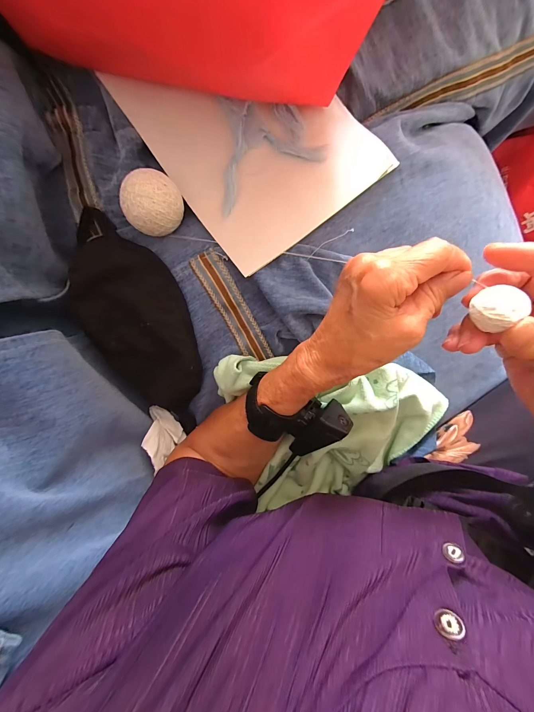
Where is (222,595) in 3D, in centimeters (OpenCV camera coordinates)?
(-2.7, 14.3, 16.5)

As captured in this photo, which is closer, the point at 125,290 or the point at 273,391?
the point at 273,391

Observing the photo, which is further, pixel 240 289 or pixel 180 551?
pixel 240 289

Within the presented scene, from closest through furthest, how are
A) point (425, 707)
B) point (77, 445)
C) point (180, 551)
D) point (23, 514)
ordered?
point (425, 707) → point (180, 551) → point (23, 514) → point (77, 445)

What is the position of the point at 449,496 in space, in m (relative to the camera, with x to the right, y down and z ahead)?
(0.188, 0.145, 0.285)

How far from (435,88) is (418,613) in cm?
46.3

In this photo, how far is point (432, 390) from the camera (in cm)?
30.9

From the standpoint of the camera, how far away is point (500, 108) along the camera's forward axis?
353mm

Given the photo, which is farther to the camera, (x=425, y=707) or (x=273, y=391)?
(x=273, y=391)

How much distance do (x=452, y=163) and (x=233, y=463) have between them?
39.9cm

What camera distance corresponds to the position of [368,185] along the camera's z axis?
27.3 cm

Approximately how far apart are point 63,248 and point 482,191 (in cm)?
46.4

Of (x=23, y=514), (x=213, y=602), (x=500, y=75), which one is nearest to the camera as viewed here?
(x=213, y=602)

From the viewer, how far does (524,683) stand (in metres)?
0.130

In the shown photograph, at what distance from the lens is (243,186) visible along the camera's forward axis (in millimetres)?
277

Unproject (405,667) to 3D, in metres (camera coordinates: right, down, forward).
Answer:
(0.064, 0.144, 0.129)

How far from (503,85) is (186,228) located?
1.326ft

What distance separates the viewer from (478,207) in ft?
1.019

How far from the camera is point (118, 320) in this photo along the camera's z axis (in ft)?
0.917

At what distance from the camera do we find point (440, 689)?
121 mm

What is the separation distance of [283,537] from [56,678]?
138 millimetres

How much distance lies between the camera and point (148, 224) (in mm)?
256

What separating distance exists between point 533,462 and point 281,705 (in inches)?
12.42
